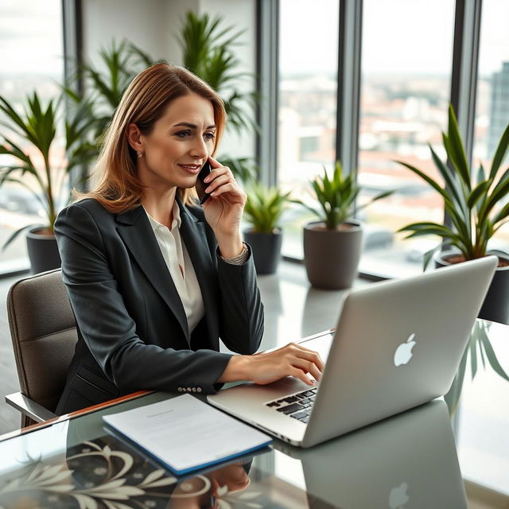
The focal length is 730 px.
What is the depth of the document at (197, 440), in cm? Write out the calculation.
Edges: (102, 417), (271, 441)
True size ≈ 30.7 cm
Apparent size = √((271 − 102)² + (441 − 417)²) = 171 px
Distance from the camera = focal length × true size / apparent size = 730 × 30.7 / 171 = 131.1 cm
